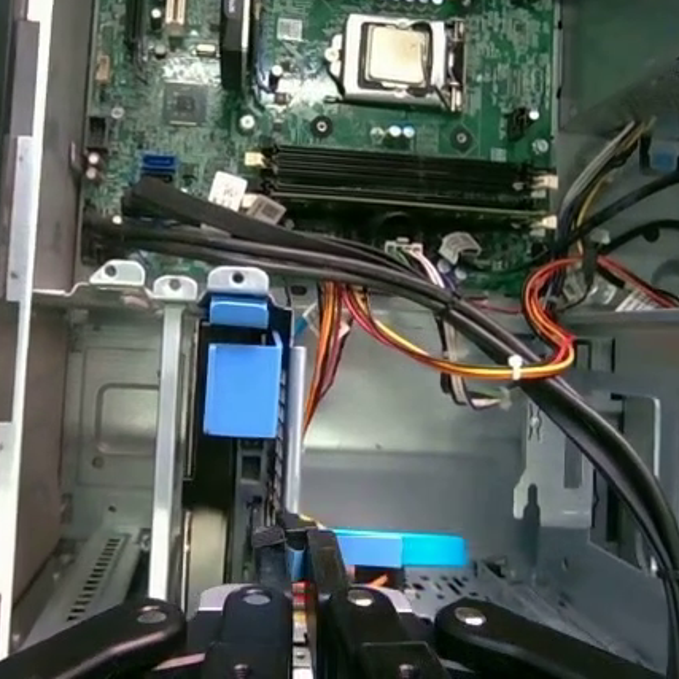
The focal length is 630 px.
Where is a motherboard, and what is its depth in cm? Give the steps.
Location: (339, 75)
Edge pixels: (89, 76), (553, 95)
Span in the image = sqrt((553 - 89)**2 + (95 - 76)**2) = 464 px
Actual span ~ 24.6 cm
Depth = focal length * actual span / span in the image = 630 * 24.6 / 464 = 33.4 cm
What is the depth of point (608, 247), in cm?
34.1
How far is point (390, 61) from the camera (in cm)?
32.6
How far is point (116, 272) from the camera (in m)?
0.18
